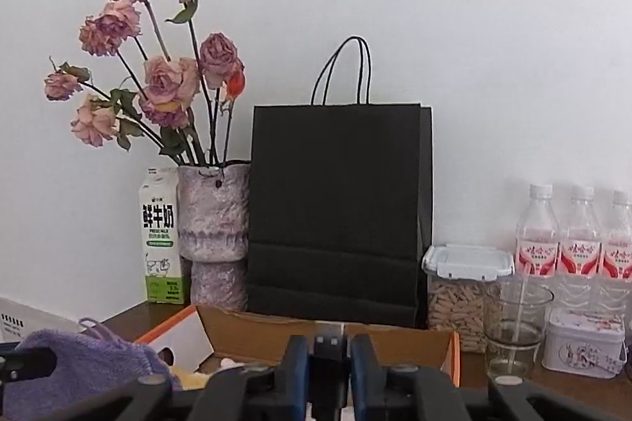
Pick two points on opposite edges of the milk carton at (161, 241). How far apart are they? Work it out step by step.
Real size: about 23.1 cm
Edge pixels: (156, 169), (167, 303)
Apparent size = sqrt((167 - 156)^2 + (303 - 169)^2) = 134 px
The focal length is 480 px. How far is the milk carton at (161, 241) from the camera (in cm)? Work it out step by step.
Depth = focal length * real size / apparent size = 480 * 23.1 / 134 = 82.7 cm
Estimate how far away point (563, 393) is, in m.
0.49
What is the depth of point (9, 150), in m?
1.04
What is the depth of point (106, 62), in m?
0.88
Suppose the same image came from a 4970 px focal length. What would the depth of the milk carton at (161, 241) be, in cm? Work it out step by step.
Depth = focal length * real size / apparent size = 4970 * 23.1 / 134 = 856.8 cm
